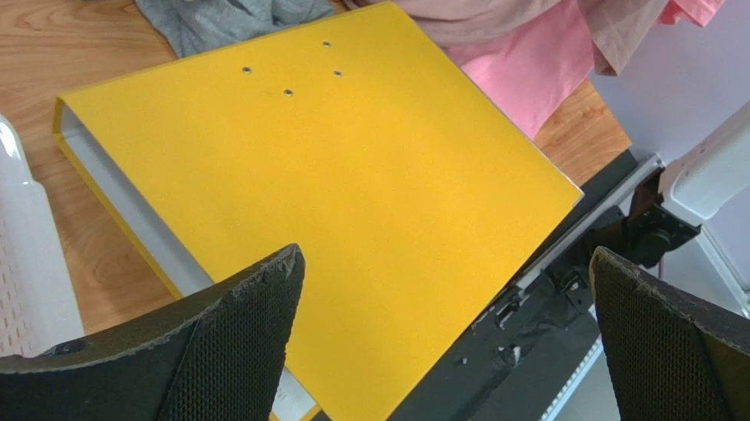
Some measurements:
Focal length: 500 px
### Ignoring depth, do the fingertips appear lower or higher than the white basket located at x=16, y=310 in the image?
Higher

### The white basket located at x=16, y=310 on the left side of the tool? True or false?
True

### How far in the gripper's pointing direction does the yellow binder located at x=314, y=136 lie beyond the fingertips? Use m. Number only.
0.191

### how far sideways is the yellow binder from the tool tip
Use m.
0.103 to the left

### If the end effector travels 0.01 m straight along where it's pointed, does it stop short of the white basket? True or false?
True

